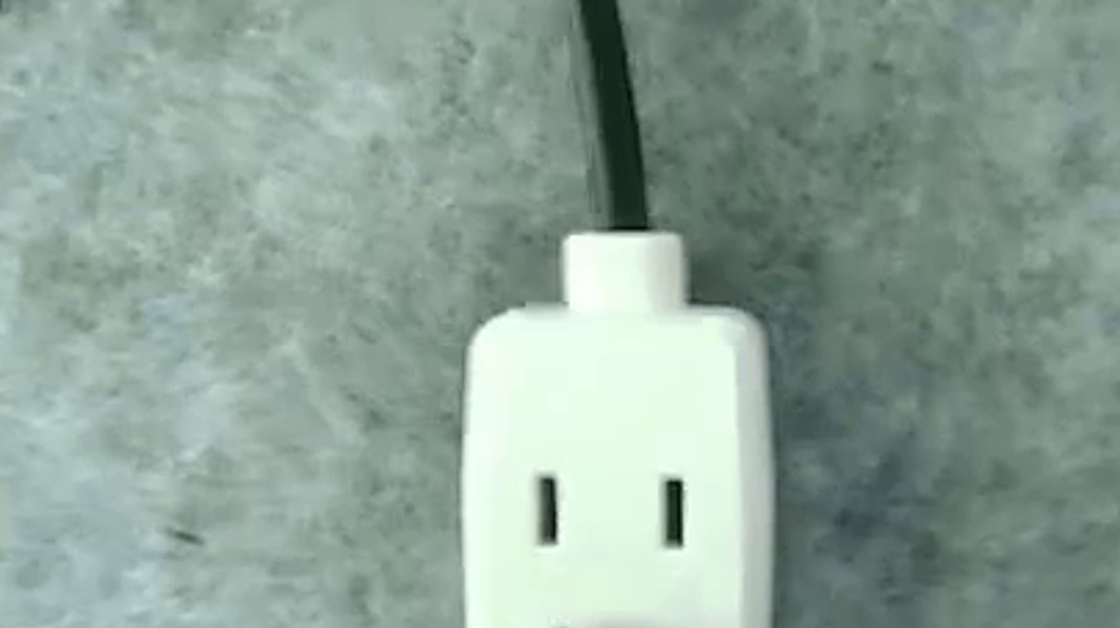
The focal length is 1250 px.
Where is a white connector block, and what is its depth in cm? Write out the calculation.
Pixel: (620, 452)
Edge pixels: (463, 524), (772, 524)
Apparent size = 772 − 463 = 309 px
Physical size ≈ 2.6 cm
Distance from the camera = focal length × physical size ÷ apparent size = 1250 × 2.6 ÷ 309 = 10.5 cm
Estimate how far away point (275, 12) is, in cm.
11.3
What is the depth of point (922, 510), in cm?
12.0
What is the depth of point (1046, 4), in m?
0.111
